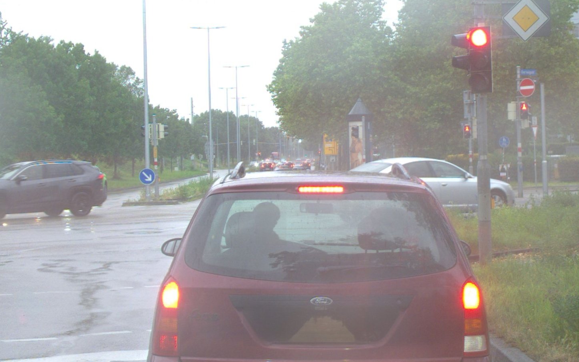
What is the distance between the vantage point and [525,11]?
16.6 m

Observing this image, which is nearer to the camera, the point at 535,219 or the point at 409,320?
the point at 409,320

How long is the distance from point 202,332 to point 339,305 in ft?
2.04

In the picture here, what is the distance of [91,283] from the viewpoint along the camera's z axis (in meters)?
6.13

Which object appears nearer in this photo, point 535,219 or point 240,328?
point 240,328

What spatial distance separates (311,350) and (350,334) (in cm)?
19

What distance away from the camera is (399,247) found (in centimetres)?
624

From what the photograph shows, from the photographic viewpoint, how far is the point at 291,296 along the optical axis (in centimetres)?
608

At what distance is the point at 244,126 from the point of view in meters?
6.21

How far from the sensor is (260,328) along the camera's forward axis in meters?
6.07

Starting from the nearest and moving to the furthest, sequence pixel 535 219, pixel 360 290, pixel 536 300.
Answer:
pixel 360 290
pixel 536 300
pixel 535 219

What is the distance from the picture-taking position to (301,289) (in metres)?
6.12

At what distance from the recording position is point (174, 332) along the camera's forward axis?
6.18 m

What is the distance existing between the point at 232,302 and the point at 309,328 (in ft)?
1.21

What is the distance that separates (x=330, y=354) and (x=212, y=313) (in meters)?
0.56

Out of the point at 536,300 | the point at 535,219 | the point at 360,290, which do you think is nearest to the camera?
the point at 360,290

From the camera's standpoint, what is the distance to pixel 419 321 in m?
6.08

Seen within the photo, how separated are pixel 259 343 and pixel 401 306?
65 cm

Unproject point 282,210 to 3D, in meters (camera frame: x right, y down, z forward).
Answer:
(-0.03, 0.13, 6.14)

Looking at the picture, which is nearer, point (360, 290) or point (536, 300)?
point (360, 290)

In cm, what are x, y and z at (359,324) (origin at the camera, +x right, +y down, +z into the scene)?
(31, 63, 605)

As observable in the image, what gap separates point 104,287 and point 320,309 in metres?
0.98

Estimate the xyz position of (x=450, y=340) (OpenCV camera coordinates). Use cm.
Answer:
(71, 70, 608)
